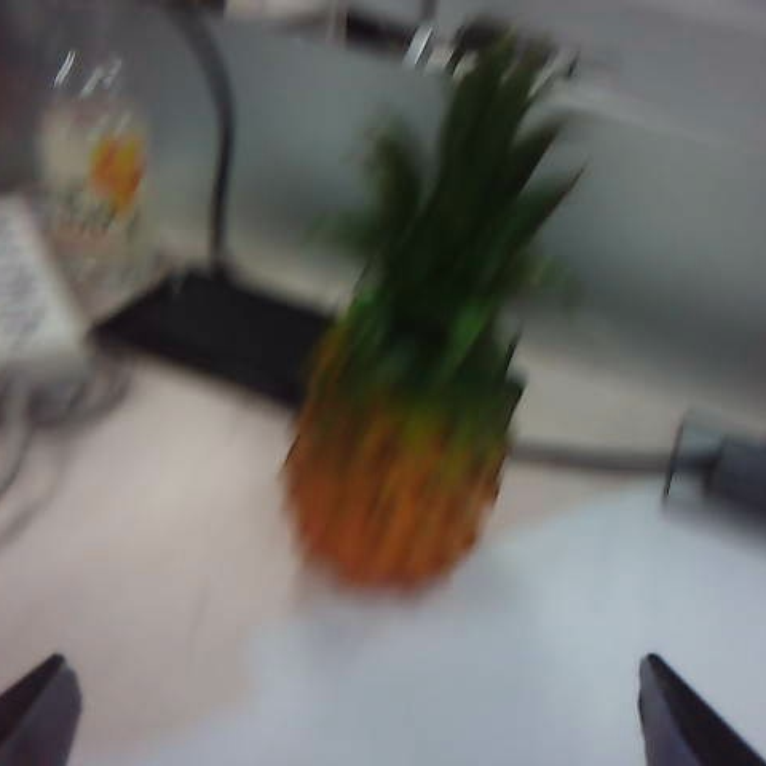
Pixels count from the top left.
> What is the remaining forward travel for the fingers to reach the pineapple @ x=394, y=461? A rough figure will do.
about 16 cm
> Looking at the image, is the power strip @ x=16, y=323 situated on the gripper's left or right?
left
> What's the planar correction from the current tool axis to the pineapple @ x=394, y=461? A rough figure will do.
left: 1 cm / down: 9 cm
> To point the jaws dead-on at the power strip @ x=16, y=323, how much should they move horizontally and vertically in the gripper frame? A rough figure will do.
left: 21 cm / down: 9 cm
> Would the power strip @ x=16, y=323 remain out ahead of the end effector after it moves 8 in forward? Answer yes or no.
yes
